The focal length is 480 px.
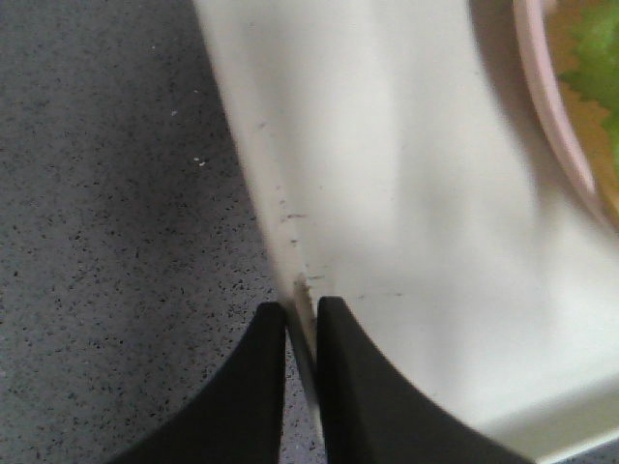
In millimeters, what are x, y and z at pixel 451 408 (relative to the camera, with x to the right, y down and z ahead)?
(44, 57, 138)

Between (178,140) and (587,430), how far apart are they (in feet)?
0.838

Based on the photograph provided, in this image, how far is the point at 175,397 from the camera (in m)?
0.270

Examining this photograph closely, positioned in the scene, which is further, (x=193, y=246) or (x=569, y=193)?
(x=193, y=246)

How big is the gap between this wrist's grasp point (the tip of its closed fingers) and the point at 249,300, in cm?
16.9

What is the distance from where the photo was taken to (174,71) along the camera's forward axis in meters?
0.318

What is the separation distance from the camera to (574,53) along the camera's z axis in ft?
0.401

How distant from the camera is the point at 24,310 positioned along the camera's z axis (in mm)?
279

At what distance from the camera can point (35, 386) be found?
26.9 cm

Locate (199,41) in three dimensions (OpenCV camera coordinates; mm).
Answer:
(-67, -113, 323)

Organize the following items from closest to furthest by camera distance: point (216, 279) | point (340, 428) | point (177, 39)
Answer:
point (340, 428) < point (216, 279) < point (177, 39)

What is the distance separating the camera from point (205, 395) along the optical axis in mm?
75

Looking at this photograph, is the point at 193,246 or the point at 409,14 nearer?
the point at 409,14

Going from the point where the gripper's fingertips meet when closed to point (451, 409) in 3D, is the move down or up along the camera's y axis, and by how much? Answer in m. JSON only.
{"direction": "down", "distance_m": 0.028}

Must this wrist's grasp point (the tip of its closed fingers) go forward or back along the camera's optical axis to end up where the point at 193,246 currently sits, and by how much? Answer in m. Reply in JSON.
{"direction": "forward", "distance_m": 0.168}

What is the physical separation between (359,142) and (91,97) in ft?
0.781

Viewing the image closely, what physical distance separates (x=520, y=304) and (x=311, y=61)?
0.091m

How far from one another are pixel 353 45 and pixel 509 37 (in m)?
0.043

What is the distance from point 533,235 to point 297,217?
6.8 centimetres

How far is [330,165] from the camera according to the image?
137 mm

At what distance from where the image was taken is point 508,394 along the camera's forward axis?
5.46 inches

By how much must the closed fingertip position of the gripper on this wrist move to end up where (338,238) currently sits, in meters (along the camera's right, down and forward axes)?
(0.011, -0.022, 0.017)

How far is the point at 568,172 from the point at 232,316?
203mm

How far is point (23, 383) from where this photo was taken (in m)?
0.269

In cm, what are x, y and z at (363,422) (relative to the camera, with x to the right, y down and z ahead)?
(0.9, 3.0, 6.7)

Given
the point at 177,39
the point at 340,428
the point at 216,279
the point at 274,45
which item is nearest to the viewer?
the point at 340,428

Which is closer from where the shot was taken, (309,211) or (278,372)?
(278,372)
